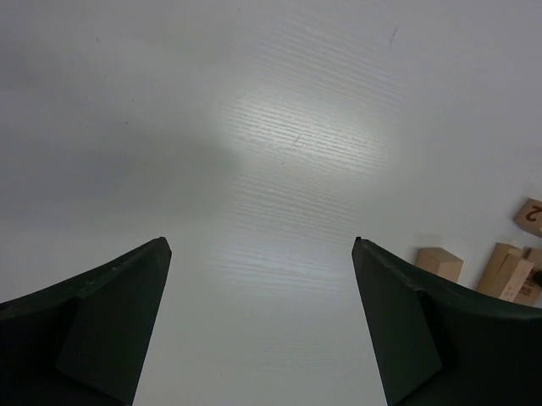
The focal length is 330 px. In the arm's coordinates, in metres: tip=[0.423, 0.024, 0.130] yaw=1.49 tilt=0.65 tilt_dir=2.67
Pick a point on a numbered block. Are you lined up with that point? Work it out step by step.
Numbered block: pixel (528, 217)
Where the gripper would land if lowered vertically: (221, 187)
Gap right in the image ≈ 0.325 m
Gap up in the image ≈ -0.055 m
Image right, in the arm's axes = (cos(yaw), sin(yaw)) = (cos(1.49), sin(1.49)) = (0.081, 0.997)
Image up, in the arm's axes = (-sin(yaw), cos(yaw)) = (-0.997, 0.081)
Move = gap right * image right + gap up * image up = 0.325 * (0.081, 0.997) + (-0.055) * (-0.997, 0.081) = (0.081, 0.320) m
New position = tip + move = (0.423, 0.024) + (0.081, 0.320) = (0.504, 0.344) m
Distance to move = sqrt(0.081^2 + 0.320^2) = 0.330 m
Lined up (within 0.02 m)? 0.330 >= 0.02, so no
